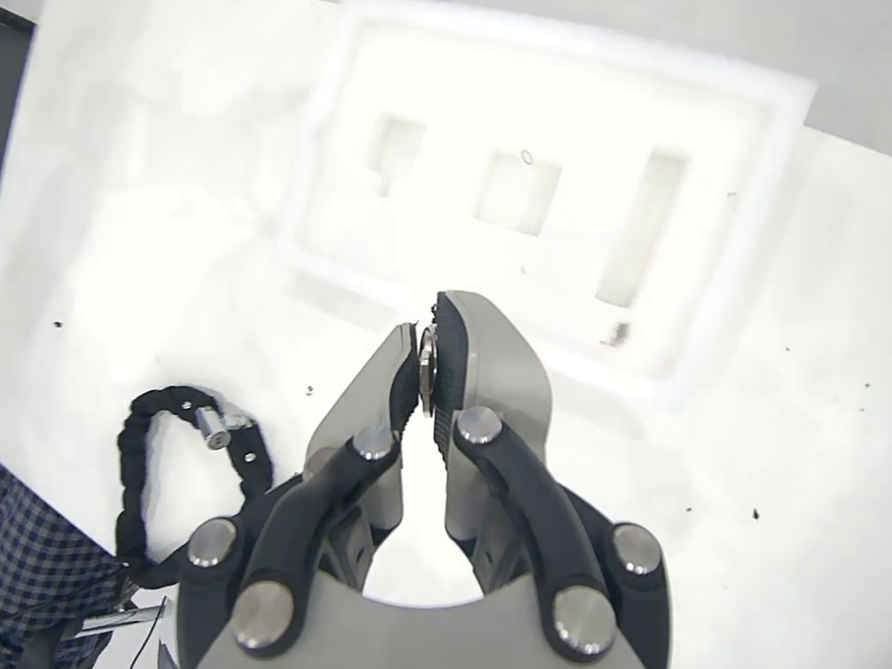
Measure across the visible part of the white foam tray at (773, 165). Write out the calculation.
Actual span ≈ 31.5 cm
Edges: (310, 114), (755, 251)
Span in pixels = √((755 − 310)² + (251 − 114)²) = 466 px
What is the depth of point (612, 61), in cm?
25.5
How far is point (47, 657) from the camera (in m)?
0.533
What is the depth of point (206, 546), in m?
0.070
